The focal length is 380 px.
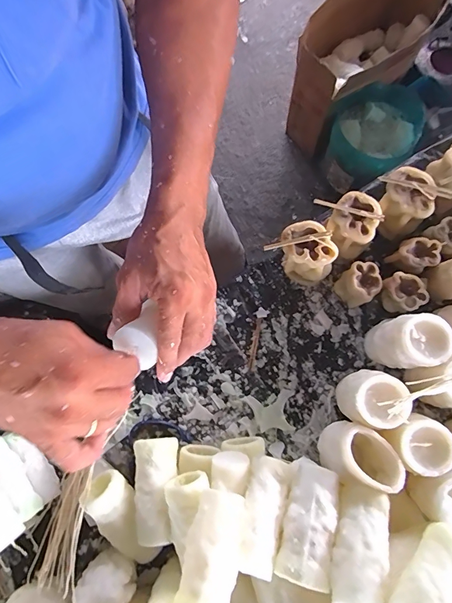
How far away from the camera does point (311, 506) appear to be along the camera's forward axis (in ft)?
1.323

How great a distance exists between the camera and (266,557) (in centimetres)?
39.4

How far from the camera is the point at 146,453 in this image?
450 millimetres

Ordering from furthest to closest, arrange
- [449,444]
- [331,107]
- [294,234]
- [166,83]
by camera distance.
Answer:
[331,107] > [294,234] > [449,444] > [166,83]

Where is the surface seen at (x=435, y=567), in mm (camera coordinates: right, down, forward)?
(198, 252, 359)

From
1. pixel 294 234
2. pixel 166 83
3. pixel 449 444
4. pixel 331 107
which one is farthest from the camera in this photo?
pixel 331 107

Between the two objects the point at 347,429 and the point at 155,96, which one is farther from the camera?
the point at 347,429

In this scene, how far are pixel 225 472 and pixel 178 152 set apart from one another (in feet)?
1.123

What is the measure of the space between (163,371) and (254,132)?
118.9 cm

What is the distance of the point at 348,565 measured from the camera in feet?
1.221

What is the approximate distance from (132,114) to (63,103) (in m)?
0.153

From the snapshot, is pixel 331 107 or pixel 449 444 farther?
pixel 331 107

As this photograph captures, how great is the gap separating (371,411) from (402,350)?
8.1cm

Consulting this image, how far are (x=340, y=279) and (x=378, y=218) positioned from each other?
92 millimetres

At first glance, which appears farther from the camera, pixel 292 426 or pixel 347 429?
pixel 292 426

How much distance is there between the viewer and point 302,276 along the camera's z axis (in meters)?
0.535

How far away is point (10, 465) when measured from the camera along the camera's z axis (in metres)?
0.458

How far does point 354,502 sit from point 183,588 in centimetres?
19.4

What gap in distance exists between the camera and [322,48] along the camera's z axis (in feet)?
3.900

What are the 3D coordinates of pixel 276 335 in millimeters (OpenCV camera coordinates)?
(72, 48, 540)

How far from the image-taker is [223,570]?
361 millimetres

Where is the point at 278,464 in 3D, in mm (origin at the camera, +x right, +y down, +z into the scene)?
(60, 186, 433)

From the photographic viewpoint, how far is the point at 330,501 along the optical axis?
408mm
